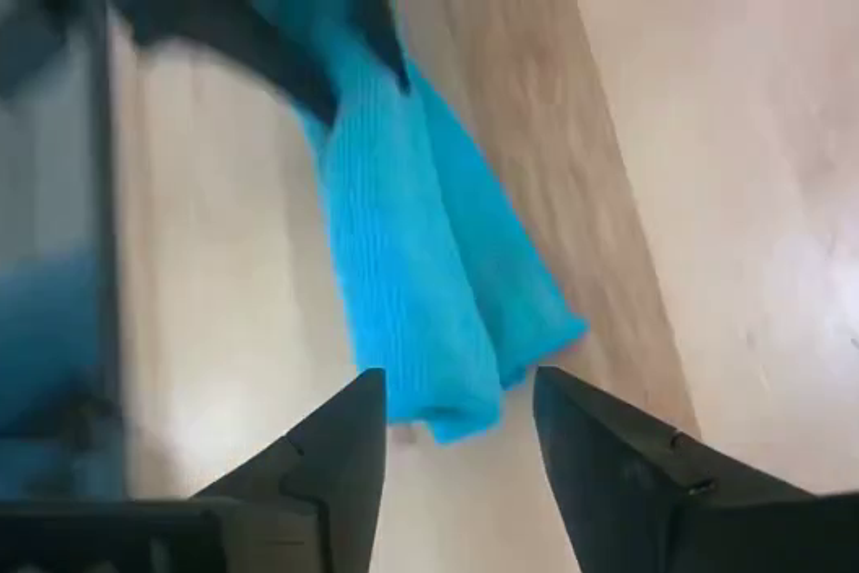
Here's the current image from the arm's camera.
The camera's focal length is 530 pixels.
**Question:** To get the tool pointing straight at the blue towel @ (x=414, y=201), which way do I go and by how much? Use a full sentence.
**Answer:** Pointing the fingers straight at the blue towel @ (x=414, y=201) calls for a shift of 0.4 inches left and 1.0 inches up.

**Question:** how far do the fingers have to go forward to get to the blue towel @ (x=414, y=201)
Use a full sentence.
**Answer:** To be level with the blue towel @ (x=414, y=201), the gripper must still advance 2.5 inches.

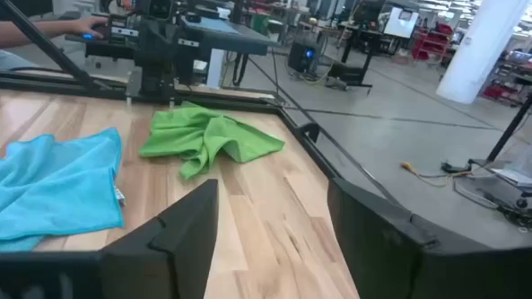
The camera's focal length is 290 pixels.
**Question:** To get the tool pointing straight at the blue towel @ (x=36, y=194), which way do I go and by how much? Use a full sentence.
**Answer:** Pointing the fingers straight at the blue towel @ (x=36, y=194) calls for a shift of 11.7 inches left and 6.0 inches down.

**Question:** how far do the fingers have to go forward to get to the blue towel @ (x=36, y=194)
Use a full sentence.
**Answer:** To be level with the blue towel @ (x=36, y=194), the gripper must still advance 9.6 inches.

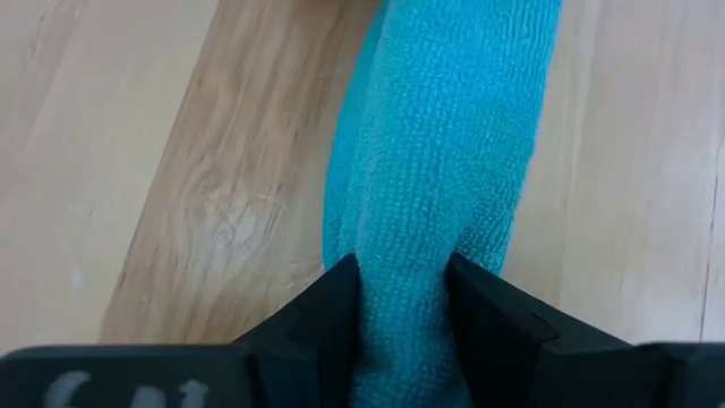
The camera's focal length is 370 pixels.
**Question:** To get the tool pointing straight at the blue cloth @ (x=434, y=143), which way do I go and by how much? Use a full sentence.
**Answer:** Pointing the fingers straight at the blue cloth calls for a shift of 0.3 inches right and 1.5 inches up.

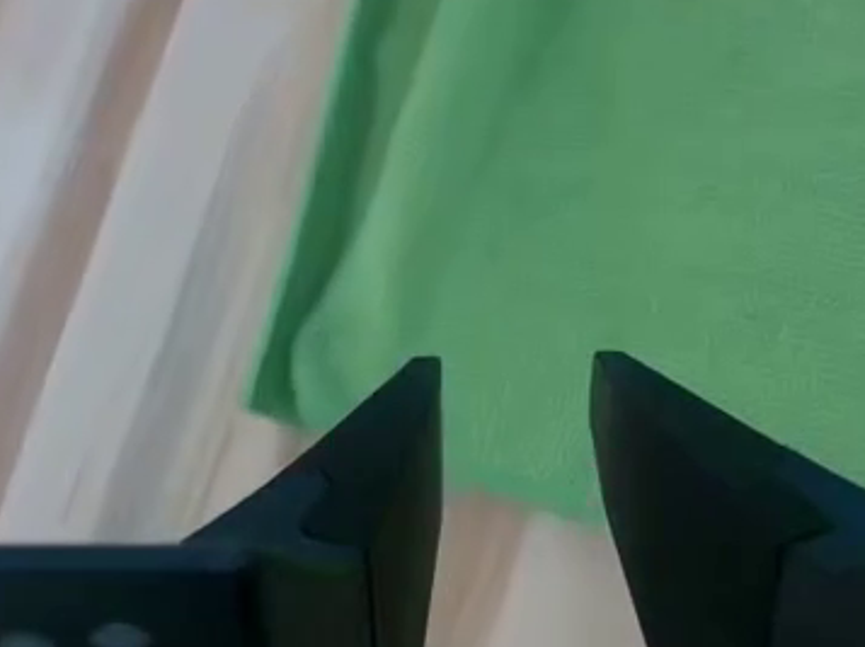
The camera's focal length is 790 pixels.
**Question:** To get the tool pointing straight at the green cloth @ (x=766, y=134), which way do I go and by how much? Use a full sentence.
**Answer:** Pointing the fingers straight at the green cloth calls for a shift of 2.8 inches right and 0.7 inches up.

